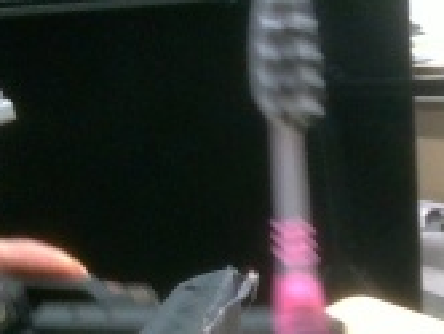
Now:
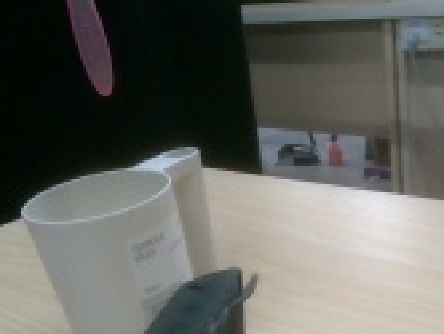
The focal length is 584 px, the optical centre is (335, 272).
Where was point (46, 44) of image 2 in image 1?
[228, 128]
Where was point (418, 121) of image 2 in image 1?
out of view
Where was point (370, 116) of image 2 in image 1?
out of view
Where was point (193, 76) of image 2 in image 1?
[362, 161]
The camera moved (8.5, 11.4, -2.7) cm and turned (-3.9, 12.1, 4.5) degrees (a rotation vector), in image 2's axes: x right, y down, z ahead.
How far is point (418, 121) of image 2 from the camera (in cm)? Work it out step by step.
In image 1: out of view, so can't triangulate
Depth by eye: about 177.3 cm
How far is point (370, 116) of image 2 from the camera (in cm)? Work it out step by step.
In image 1: out of view, so can't triangulate
Depth by eye: about 181.6 cm
